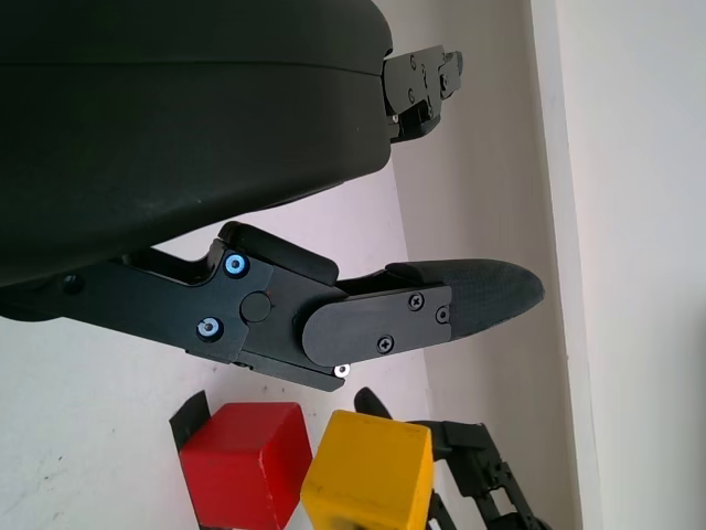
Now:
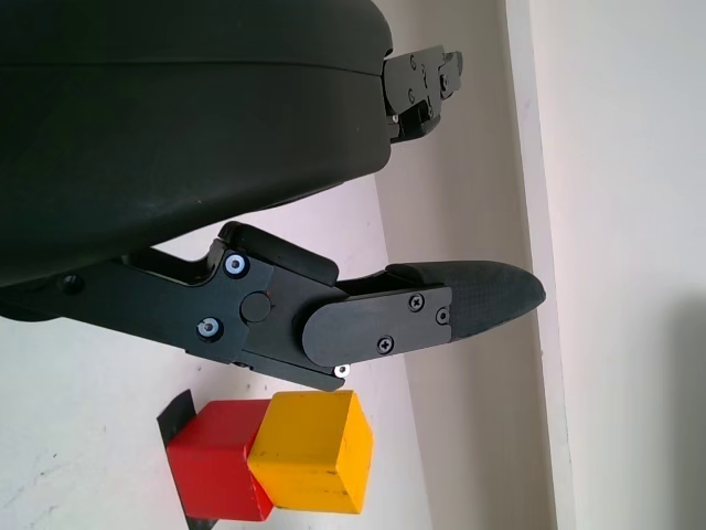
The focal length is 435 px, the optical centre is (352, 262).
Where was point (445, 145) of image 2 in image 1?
[466, 141]
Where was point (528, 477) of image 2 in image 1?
[553, 486]
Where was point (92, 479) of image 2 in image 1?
[99, 484]
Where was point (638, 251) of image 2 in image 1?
[670, 250]
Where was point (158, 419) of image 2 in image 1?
[170, 421]
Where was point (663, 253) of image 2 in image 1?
[698, 253]
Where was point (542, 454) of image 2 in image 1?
[567, 462]
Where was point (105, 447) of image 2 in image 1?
[114, 450]
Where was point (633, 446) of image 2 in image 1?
[666, 456]
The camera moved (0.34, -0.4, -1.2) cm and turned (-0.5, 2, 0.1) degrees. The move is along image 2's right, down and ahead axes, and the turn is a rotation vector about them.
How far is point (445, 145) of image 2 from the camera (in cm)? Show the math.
In image 1: (466, 141)
Lens distortion: small
Without the rotation = (466, 141) rotated by (0.5, -2, -0.1) degrees = (450, 138)
Parallax in y = 138 - 145 = -7 px, too small to triangulate
Depth by eye ~ 52.0 cm
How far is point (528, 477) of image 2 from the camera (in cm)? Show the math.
In image 1: (553, 486)
Lens distortion: small
Without the rotation = (553, 486) rotated by (0.5, -2, -0.1) degrees = (534, 478)
Parallax in x = 534 - 528 = 6 px, too small to triangulate
Depth by eye ~ 60.1 cm
